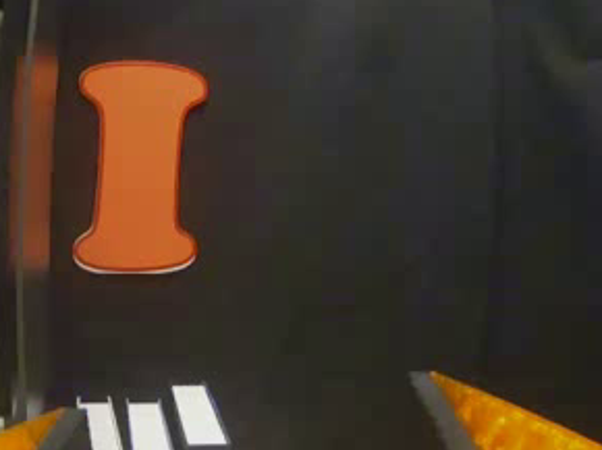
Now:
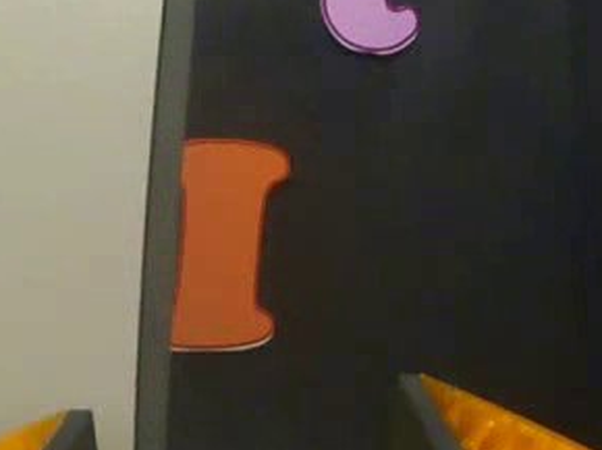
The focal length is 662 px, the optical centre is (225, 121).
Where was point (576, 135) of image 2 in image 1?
[500, 69]
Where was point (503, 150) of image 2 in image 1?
[423, 81]
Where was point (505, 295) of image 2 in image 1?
[429, 229]
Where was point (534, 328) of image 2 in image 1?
[462, 264]
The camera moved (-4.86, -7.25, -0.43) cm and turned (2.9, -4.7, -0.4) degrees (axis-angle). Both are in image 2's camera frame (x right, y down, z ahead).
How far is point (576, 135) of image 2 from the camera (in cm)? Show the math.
Match in image 1: (500, 69)
Lens distortion: too large to triangulate
Depth by eye ~ 103.2 cm
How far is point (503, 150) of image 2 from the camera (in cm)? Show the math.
Match in image 1: (423, 81)
Lens distortion: too large to triangulate
Depth by eye ~ 100.4 cm
